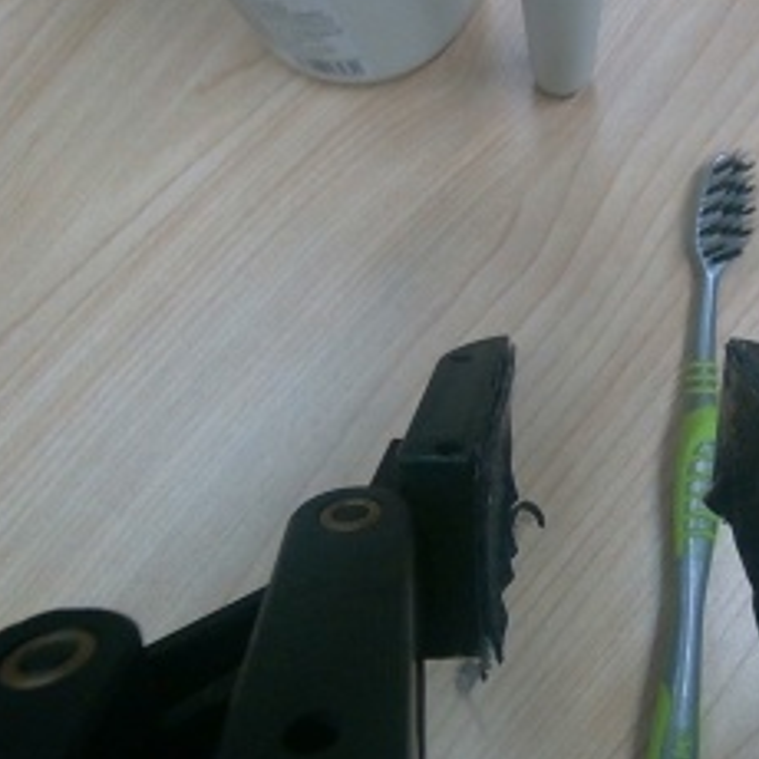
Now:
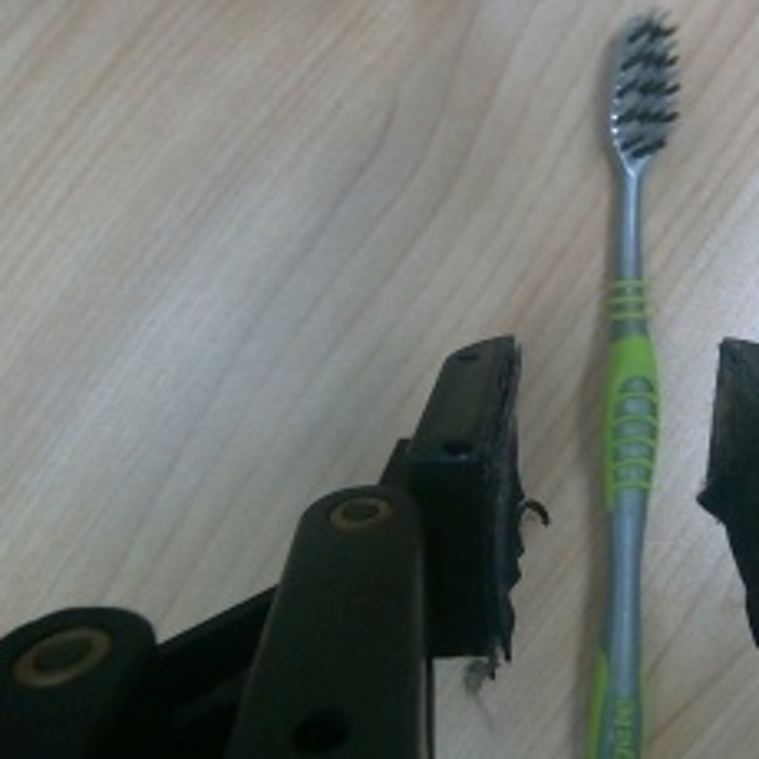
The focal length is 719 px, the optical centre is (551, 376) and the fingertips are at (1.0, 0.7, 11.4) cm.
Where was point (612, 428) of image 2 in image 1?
[684, 484]
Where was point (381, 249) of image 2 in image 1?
[496, 323]
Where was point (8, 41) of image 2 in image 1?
[220, 143]
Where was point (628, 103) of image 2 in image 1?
[711, 220]
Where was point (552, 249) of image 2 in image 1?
[639, 333]
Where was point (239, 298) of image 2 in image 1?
[375, 355]
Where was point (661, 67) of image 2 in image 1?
[740, 194]
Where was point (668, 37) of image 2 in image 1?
[747, 171]
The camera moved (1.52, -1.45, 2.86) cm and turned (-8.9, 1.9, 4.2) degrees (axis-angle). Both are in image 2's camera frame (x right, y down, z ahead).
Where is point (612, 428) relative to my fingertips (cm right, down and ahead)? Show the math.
Same point in image 1: (684, 484)
Lens distortion: small
With the camera's turn undone = (684, 484) rotated by (8.9, -1.9, -4.2) degrees = (662, 362)
Shift in y = 362 - 428 = -66 px
Pixels from centre = 362 - 376 = -14 px
Depth = (focal length * move down - pixels from centre * move ahead) / shift = (719 * (-1.45) - (-14) * 2.86) / (-66) = (-1042.55 - (-40.04)) / (-66) = -1002.51 / (-66) = 15.2 cm
Right of the camera = (x - centre x) * depth / focal length = (612 - 551) * 15.2 / 719 = 1.3 cm
Down from the camera = (y - centre y) * depth / focal length = (428 - 376) * 15.2 / 719 = 1.1 cm
Offset = (right, down, depth) - fingertips = (1.3, 1.1, 15.2) - (1.0, 0.7, 11.4) = (0.3, 0.4, 3.8) cm
Would the fingertips close on that exact spot? no
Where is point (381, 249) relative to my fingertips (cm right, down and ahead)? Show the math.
Same point in image 1: (496, 323)
Lens distortion: small
With the camera's turn undone = (496, 323) rotated by (8.9, -1.9, -4.2) degrees = (462, 213)
Shift in x = 462 - 381 = 81 px
Pixels from centre = 462 - 551 = -89 px
Depth = (focal length * move right - pixels from centre * move ahead) / shift = (719 * 1.52 - (-89) * 2.86) / 81 = (1092.88 - (-254.54)) / 81 = 1347.42 / 81 = 16.6 cm
Right of the camera = (x - centre x) * depth / focal length = (381 - 551) * 16.6 / 719 = -3.9 cm
Down from the camera = (y - centre y) * depth / focal length = (249 - 376) * 16.6 / 719 = -2.9 cm
Offset = (right, down, depth) - fingertips = (-3.9, -2.9, 16.6) - (1.0, 0.7, 11.4) = (-4.9, -3.6, 5.2) cm
Would the fingertips close on that exact spot? no
